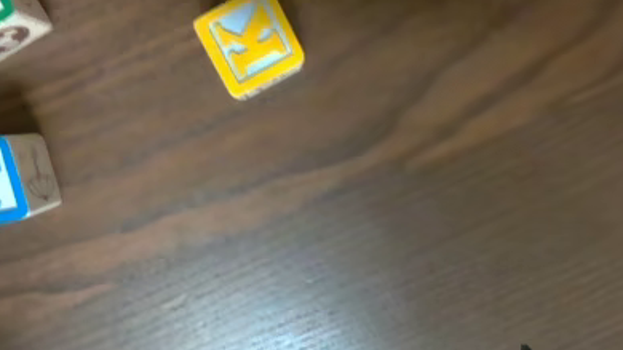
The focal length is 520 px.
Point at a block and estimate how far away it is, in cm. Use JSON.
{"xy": [243, 31], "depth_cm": 18.3}
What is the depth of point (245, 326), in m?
0.24
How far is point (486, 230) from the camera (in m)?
0.24
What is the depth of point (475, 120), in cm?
22.8
